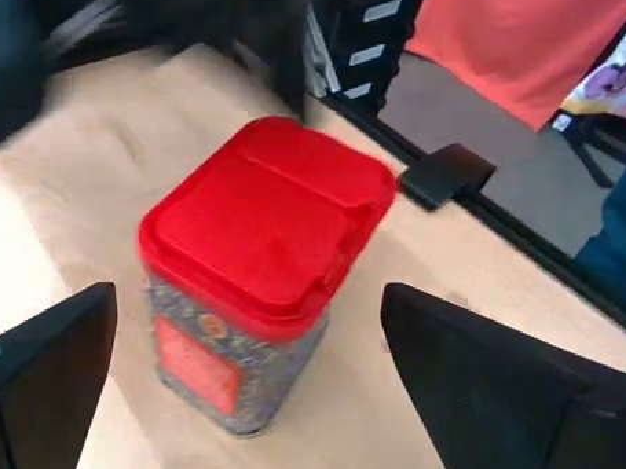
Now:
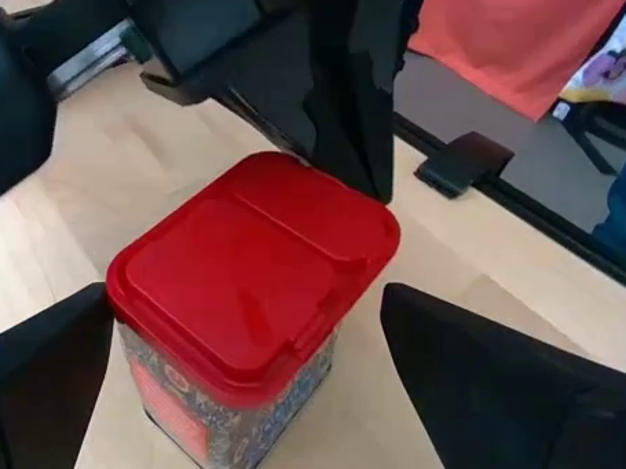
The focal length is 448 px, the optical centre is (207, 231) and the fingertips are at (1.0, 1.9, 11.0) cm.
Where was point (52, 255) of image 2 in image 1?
[16, 255]
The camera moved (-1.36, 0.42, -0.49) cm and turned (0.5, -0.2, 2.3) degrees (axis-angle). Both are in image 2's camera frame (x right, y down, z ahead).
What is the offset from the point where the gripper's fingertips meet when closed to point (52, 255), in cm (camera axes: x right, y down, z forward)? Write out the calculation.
Match in image 1: (16, 255)
Lens distortion: small
Corrected for the turn = (16, 255) rotated by (-0.5, 0.2, -2.3) degrees = (19, 266)
Disparity in x = 19 - 52 = -33 px
Pixels from centre = 19 - 207 = -188 px
Depth = (focal length * move right - pixels from centre * move ahead) / disparity = (448 * (-1.36) - (-188) * (-0.49)) / (-33) = (-609.28 - 92.12) / (-33) = -701.4 / (-33) = 21.3 cm
Right of the camera = (x - centre x) * depth / focal length = (52 - 207) * 21.3 / 448 = -7.4 cm
Down from the camera = (y - centre y) * depth / focal length = (255 - 231) * 21.3 / 448 = 1.1 cm
From the fingertips = (right, down, depth) - fingertips = (-7.4, 1.1, 21.3) - (1.0, 1.9, 11.0) = (-8.4, -0.8, 10.3) cm
Between the fingers? no
